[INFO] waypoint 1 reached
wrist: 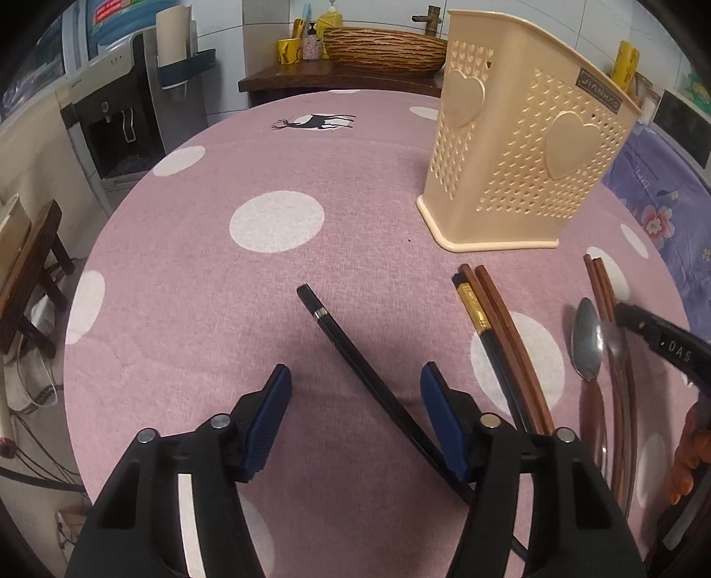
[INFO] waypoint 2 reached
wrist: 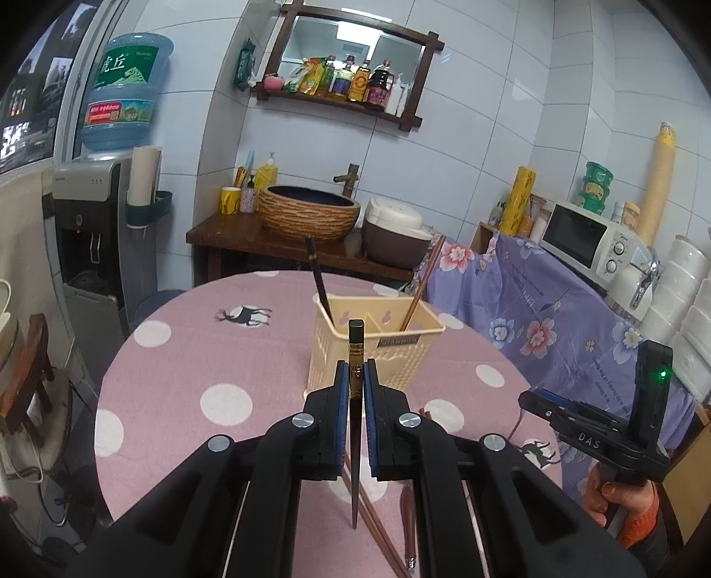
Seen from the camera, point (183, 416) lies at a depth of 26.8 cm.
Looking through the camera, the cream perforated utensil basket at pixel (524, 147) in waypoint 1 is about 10.9 cm away.
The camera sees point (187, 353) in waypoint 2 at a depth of 35.7 cm.
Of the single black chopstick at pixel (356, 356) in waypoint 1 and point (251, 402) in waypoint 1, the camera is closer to point (251, 402) in waypoint 1.
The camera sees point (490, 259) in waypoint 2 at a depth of 112.5 cm.
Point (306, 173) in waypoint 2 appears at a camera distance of 114.0 cm.
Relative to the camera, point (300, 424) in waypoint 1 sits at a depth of 11.4 cm.
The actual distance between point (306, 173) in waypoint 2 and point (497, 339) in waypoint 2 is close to 110.1 cm.
